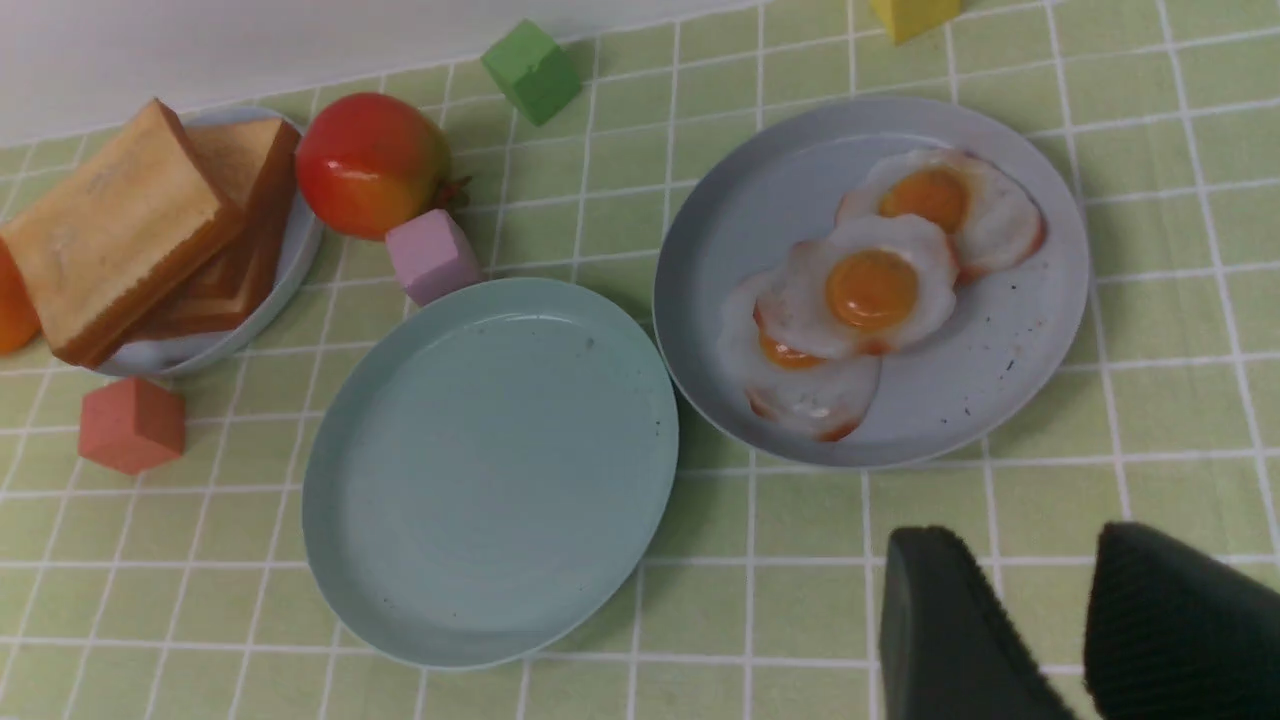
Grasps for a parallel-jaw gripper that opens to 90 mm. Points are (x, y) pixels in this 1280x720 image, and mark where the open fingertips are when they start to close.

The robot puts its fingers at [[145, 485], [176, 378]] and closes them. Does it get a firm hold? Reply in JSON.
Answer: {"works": false, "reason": "blocked"}

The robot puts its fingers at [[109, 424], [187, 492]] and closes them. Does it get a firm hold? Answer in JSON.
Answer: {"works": false, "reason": "blocked"}

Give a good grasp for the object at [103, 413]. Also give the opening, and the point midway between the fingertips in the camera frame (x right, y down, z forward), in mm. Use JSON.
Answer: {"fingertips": [[85, 464], [209, 419]], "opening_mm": 80, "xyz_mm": [-277, 36, 493]}

